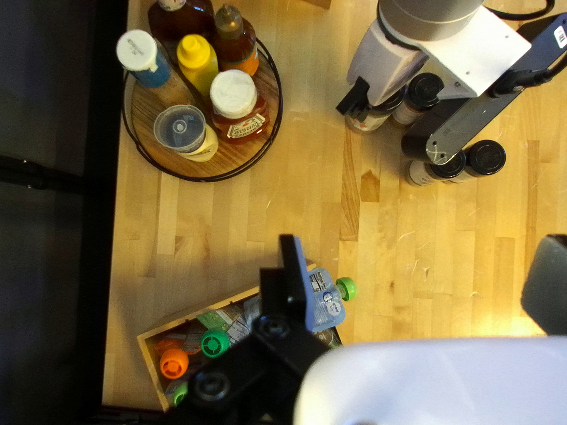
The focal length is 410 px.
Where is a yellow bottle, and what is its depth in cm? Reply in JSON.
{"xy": [197, 56], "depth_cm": 48.2}
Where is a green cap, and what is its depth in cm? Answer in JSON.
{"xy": [215, 340], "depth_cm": 48.2}
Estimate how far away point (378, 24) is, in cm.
36.7
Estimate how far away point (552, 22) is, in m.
0.348
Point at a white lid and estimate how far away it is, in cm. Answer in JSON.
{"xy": [234, 95], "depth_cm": 47.0}
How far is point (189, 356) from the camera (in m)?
0.564
